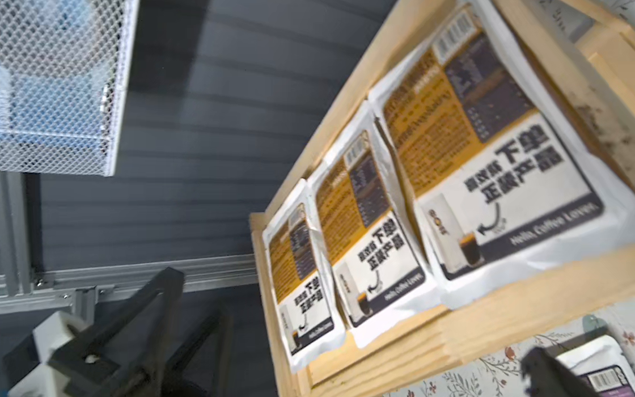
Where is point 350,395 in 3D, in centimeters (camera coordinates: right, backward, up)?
(2.4, -27.2, -12.3)

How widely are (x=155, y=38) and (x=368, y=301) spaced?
0.379m

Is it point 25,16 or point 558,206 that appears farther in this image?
point 25,16

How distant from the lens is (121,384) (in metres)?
0.089

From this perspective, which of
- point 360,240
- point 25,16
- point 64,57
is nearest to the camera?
point 360,240

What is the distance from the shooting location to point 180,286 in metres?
0.289

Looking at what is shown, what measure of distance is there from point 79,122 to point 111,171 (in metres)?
0.066

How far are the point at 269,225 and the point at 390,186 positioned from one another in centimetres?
19.2

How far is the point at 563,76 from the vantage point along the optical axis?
126 millimetres

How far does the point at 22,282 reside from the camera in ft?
2.184

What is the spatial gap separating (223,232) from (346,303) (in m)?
0.579

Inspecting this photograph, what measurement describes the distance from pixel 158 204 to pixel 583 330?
0.617 m

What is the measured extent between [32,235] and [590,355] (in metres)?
0.749

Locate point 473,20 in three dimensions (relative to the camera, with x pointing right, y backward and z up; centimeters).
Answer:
(6.9, -15.8, 7.4)

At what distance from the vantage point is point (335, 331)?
0.279m

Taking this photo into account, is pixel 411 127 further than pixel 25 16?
No

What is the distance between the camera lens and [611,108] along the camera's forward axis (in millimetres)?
115

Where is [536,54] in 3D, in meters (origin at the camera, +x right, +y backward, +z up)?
(0.084, -0.136, 0.052)

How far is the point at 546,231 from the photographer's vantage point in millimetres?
139

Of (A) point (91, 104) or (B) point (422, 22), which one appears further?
(A) point (91, 104)

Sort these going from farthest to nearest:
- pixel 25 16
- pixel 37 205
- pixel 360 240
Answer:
1. pixel 37 205
2. pixel 25 16
3. pixel 360 240

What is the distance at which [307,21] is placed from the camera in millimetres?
480

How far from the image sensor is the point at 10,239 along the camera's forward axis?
1.904ft
